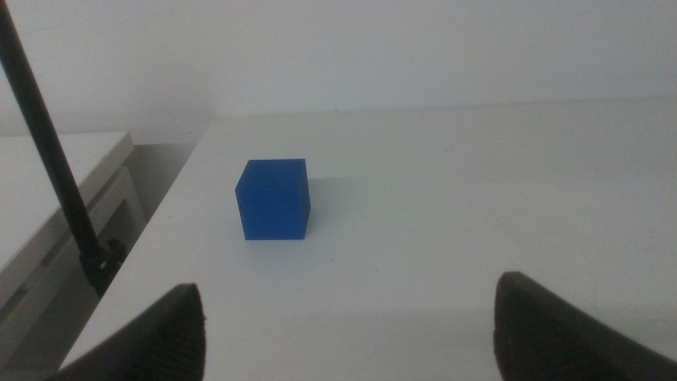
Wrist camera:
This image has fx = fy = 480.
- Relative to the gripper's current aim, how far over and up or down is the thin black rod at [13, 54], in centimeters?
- left: 25.3 cm, then up: 3.8 cm
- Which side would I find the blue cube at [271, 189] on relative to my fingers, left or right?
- left
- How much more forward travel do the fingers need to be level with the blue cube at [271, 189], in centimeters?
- 23.8 cm
